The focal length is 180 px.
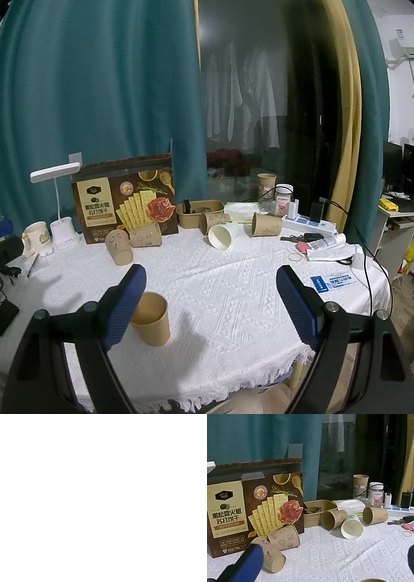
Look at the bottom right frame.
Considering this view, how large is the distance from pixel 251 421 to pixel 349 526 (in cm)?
49.2

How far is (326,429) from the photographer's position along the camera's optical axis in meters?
1.455

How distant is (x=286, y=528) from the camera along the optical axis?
526 millimetres

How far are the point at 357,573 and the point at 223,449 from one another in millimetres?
542

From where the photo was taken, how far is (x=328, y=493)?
1432 mm

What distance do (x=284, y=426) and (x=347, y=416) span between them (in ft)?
3.355

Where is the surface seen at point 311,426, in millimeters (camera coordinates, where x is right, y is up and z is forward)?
(-2, 260, 608)

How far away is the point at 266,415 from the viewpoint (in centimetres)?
57.6

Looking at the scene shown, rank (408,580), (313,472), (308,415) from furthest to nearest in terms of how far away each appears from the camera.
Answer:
1. (313,472)
2. (308,415)
3. (408,580)

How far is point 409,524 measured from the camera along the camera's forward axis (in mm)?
619

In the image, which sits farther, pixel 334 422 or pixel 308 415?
pixel 334 422

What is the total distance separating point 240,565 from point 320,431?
0.620 metres

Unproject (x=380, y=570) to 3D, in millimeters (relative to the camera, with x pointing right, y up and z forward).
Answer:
(181, -195, 416)

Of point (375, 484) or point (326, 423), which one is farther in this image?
point (326, 423)

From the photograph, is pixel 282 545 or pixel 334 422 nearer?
pixel 282 545

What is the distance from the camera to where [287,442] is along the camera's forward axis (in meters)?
0.629

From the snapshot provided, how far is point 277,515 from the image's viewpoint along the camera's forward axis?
0.553 m

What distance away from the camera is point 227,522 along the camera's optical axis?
1.531 ft

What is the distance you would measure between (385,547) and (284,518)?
340mm

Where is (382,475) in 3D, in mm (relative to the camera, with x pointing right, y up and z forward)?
(547, 178, 1278)

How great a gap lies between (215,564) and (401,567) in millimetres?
525

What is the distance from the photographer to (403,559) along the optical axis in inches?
17.57

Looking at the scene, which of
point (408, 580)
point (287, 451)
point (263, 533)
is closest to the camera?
point (408, 580)
